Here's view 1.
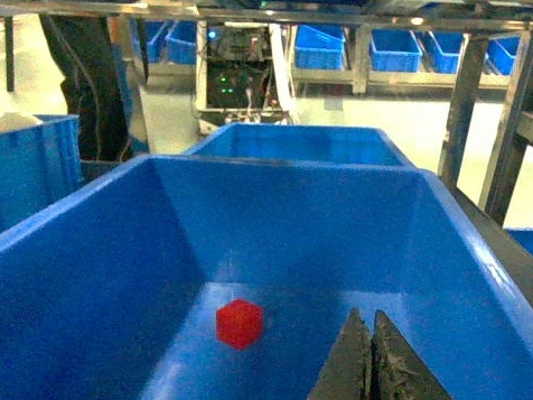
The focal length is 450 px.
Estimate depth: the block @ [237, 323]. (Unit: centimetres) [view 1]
46.5 cm
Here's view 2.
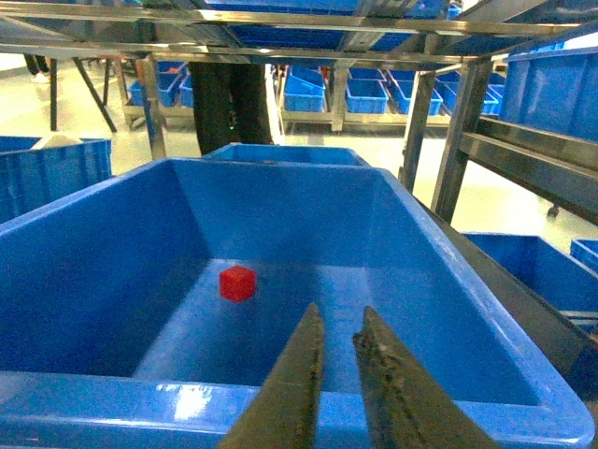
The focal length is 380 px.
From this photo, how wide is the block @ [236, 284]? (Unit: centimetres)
4.9 cm
